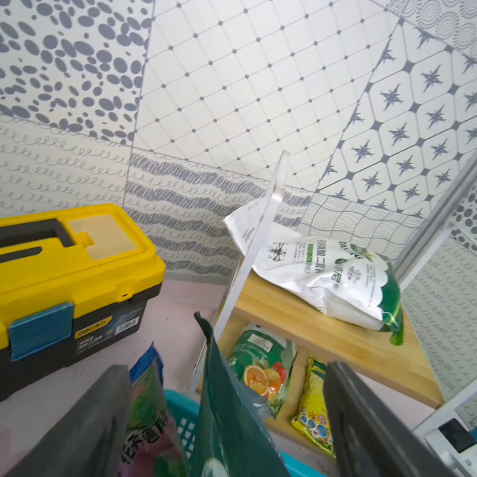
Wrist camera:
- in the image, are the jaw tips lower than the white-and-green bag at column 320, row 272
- Yes.
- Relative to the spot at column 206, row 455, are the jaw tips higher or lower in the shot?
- The jaw tips are higher in the shot.
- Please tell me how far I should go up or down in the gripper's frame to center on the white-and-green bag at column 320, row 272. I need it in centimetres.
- It's 15.2 centimetres down.
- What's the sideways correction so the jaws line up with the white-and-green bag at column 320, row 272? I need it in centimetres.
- Something like 13.2 centimetres to the right.
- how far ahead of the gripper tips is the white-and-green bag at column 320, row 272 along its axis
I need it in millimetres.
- 261 millimetres.
